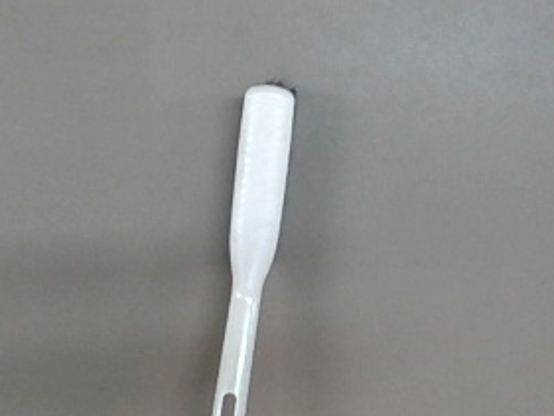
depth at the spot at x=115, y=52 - 62.8 centimetres.
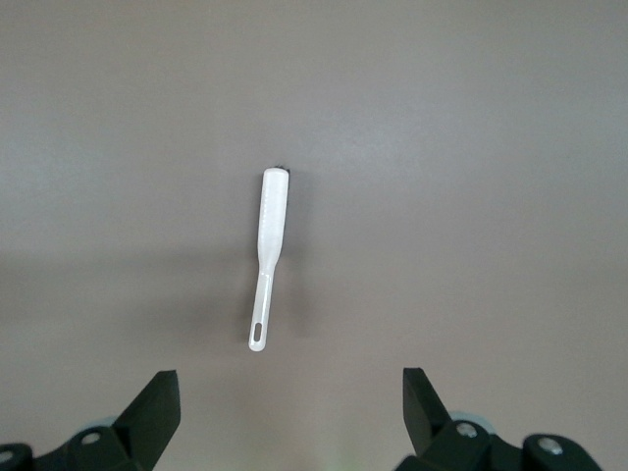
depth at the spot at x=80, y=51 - 58.4 centimetres.
